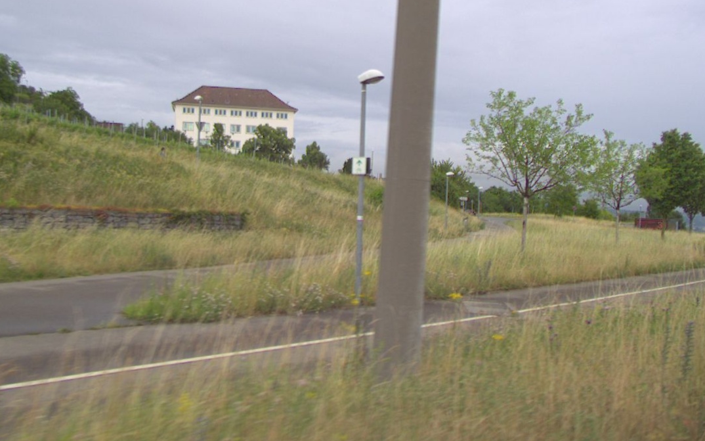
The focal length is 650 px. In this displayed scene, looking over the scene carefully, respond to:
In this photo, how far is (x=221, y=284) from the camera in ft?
33.4

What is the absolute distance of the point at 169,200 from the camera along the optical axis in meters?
22.4

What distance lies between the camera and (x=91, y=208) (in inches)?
781

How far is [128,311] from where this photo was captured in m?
9.39

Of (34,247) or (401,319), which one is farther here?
(34,247)

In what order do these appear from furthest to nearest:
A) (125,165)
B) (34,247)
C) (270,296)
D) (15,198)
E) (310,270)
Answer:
1. (125,165)
2. (15,198)
3. (34,247)
4. (310,270)
5. (270,296)

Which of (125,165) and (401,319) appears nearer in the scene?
(401,319)

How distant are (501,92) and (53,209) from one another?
14.1 metres

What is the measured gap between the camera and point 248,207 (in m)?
23.0

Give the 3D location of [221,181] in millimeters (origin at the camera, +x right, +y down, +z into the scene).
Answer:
(-5210, -1504, 25522)

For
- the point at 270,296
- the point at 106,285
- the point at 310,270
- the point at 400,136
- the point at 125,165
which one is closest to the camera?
the point at 400,136

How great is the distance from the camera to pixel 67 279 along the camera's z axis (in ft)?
41.6

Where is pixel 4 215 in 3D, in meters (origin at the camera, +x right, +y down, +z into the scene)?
(-9.55, -0.12, 17.20)

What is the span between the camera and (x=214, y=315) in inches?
369

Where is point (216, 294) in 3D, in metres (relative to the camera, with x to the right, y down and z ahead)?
(-2.09, 1.08, 9.81)

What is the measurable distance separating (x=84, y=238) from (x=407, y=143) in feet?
40.4

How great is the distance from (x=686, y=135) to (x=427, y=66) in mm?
42275

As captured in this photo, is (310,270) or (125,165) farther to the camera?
(125,165)

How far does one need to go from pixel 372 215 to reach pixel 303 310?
26.1m

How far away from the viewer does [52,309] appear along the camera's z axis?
9.44 meters

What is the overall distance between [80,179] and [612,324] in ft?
59.4

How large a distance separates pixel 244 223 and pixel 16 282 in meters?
11.3

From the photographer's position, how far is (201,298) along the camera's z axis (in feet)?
31.7
